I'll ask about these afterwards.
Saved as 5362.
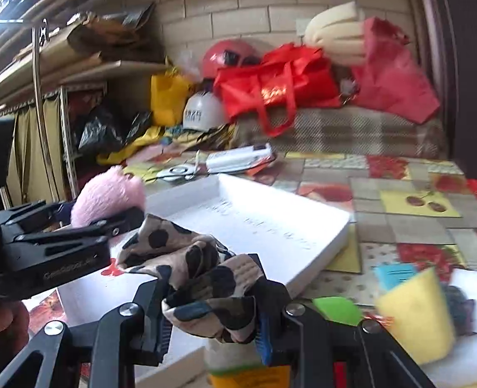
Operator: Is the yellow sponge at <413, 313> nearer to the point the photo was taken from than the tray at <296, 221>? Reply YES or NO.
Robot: YES
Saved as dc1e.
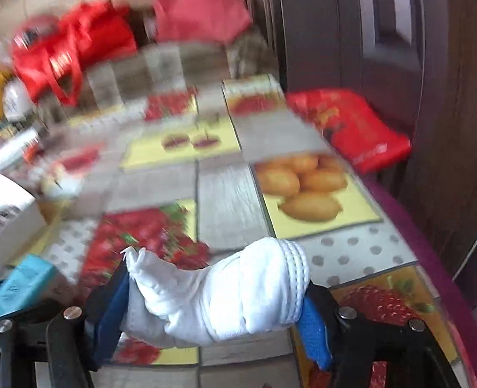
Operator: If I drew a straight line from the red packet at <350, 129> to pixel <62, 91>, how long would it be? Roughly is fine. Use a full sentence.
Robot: Pixel <62, 91> lies at a distance from the red packet at <350, 129> of about 79 centimetres.
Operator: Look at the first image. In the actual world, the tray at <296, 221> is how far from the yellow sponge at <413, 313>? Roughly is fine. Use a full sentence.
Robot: distance from the tray at <296, 221> to the yellow sponge at <413, 313> is roughly 24 centimetres
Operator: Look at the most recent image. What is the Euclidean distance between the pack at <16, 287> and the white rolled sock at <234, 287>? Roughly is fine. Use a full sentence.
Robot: The vector from the pack at <16, 287> to the white rolled sock at <234, 287> has a length of 14 centimetres.
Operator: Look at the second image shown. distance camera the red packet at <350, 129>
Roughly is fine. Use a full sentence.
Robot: The camera sees the red packet at <350, 129> at a depth of 55 centimetres.
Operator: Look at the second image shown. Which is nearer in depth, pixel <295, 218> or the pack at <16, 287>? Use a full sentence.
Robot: When pixel <295, 218> and the pack at <16, 287> are compared by distance to the camera, the closer is the pack at <16, 287>.
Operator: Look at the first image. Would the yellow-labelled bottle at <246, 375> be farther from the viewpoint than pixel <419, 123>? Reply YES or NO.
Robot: NO
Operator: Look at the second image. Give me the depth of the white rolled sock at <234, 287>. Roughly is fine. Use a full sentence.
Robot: The distance from the camera to the white rolled sock at <234, 287> is 10 centimetres.
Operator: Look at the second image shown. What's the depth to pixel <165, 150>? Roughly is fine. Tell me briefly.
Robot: The camera depth at pixel <165, 150> is 34 centimetres.
